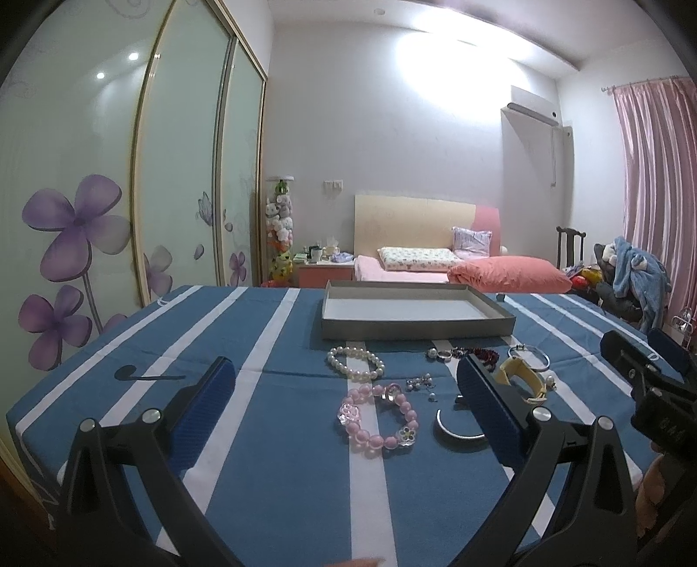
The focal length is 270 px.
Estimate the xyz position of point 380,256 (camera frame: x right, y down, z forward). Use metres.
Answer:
(0.277, -0.238, 2.225)

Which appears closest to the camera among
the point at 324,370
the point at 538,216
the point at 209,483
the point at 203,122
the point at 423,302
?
the point at 209,483

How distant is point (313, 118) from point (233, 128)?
2.927ft

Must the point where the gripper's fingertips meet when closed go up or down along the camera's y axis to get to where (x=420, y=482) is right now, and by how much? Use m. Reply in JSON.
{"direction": "down", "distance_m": 0.119}

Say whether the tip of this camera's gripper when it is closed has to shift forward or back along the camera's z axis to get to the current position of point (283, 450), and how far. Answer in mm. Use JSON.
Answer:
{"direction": "forward", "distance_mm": 61}

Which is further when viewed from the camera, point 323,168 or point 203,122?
point 323,168

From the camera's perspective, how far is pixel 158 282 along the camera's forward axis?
0.963m

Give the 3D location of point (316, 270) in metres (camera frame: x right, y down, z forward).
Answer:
(-0.258, -0.114, 2.165)

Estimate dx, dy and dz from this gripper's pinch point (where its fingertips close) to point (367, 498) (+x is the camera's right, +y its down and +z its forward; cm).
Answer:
(1.5, 12.1, 1.9)

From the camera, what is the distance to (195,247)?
1296 millimetres

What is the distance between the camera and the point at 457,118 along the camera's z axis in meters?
2.151

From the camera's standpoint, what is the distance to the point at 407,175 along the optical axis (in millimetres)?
2308

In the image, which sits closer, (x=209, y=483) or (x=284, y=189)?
(x=209, y=483)

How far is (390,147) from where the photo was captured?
7.334 feet

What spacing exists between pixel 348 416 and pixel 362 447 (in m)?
0.042

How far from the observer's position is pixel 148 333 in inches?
14.11

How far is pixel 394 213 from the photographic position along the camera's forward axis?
234.0 centimetres

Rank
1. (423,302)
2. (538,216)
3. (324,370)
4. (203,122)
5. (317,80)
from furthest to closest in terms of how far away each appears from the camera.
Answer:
(538,216), (317,80), (203,122), (423,302), (324,370)

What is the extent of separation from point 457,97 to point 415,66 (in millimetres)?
533

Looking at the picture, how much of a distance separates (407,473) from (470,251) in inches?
94.82

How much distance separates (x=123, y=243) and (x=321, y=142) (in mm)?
1993

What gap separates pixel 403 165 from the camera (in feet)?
7.493

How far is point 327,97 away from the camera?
6.840 ft

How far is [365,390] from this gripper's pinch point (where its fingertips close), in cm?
17.2

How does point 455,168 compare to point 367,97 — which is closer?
point 367,97

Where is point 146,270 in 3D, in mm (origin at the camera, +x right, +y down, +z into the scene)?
(-824, -57, 870)

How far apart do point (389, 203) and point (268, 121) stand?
1.417 m
